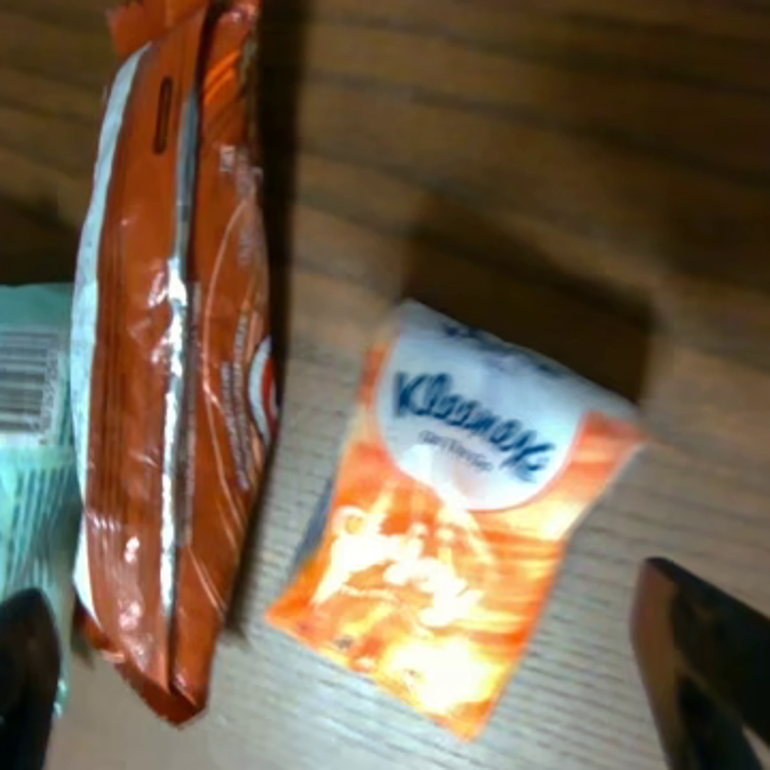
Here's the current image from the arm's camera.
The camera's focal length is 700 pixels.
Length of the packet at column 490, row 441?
0.072m.
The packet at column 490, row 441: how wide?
0.043m.
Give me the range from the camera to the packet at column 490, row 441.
0.122m.
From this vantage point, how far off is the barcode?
0.154m.
